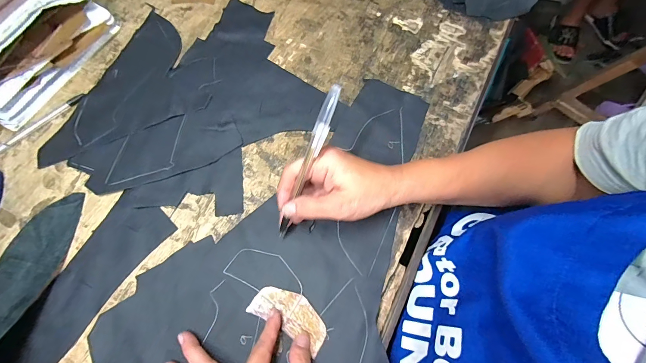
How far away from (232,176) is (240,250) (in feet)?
0.282

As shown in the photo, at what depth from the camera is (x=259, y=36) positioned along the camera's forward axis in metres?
0.432

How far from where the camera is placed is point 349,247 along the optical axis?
32.4cm

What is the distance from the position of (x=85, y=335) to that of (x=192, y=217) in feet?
0.465

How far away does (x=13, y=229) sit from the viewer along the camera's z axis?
1.096 feet

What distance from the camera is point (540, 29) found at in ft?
4.559

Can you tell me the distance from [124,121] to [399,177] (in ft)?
1.092

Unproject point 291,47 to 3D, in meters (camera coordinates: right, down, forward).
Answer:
(-0.044, -0.184, 0.427)

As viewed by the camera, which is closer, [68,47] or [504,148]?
[504,148]

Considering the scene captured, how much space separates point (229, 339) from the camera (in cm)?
29.0

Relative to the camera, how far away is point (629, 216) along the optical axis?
17.5 cm

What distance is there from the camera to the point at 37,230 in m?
0.332

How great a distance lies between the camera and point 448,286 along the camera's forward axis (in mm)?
285

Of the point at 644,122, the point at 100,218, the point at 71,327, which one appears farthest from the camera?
the point at 100,218

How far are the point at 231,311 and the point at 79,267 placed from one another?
0.166 metres

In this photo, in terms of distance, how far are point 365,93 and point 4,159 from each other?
437 mm

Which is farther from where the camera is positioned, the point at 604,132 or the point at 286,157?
the point at 286,157

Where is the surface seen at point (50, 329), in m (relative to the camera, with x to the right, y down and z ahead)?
(-0.262, 0.142, 0.298)

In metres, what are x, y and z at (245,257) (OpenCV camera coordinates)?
(-0.080, 0.078, 0.319)

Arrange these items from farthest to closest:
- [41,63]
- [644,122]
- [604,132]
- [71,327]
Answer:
1. [41,63]
2. [71,327]
3. [604,132]
4. [644,122]

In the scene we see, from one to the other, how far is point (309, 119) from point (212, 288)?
0.218 metres

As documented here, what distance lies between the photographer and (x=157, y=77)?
0.398m
